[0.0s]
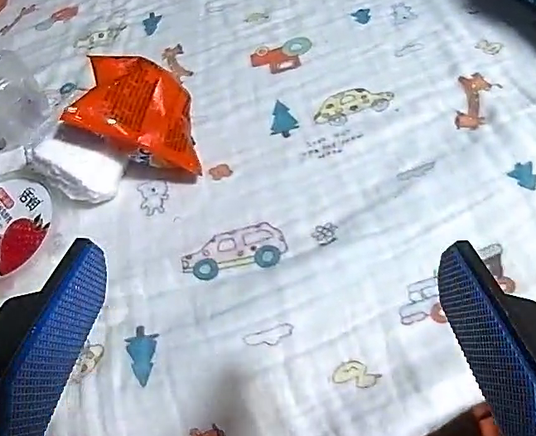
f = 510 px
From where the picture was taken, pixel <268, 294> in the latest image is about 0.246 meters away.
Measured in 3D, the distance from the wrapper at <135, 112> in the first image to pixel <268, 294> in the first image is 0.131 meters.
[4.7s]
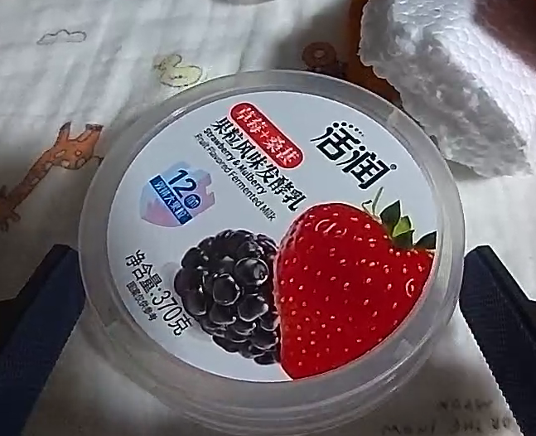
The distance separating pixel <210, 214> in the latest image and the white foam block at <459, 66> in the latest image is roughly 0.065 meters.
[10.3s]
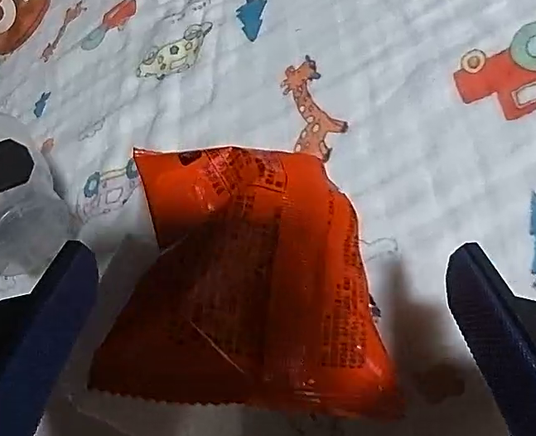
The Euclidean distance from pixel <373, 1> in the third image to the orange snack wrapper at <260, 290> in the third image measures 0.133 meters.
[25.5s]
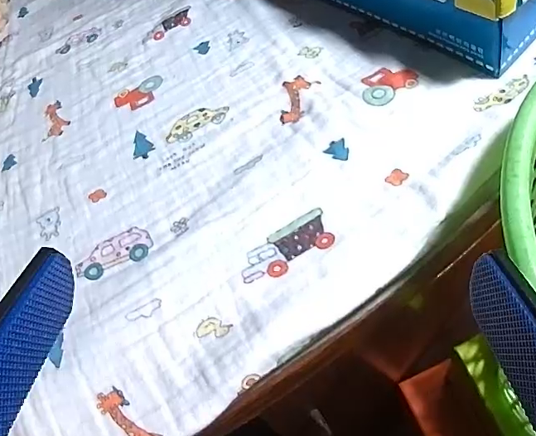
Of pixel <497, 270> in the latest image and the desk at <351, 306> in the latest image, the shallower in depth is pixel <497, 270> in the latest image.
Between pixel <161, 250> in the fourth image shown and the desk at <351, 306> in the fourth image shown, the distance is 0.121 meters.
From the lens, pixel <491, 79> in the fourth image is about 0.325 meters away.
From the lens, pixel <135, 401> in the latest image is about 0.254 meters away.
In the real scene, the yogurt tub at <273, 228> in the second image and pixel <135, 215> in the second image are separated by 0.031 meters, point to point.
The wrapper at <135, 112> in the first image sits 0.288 meters from the camera.
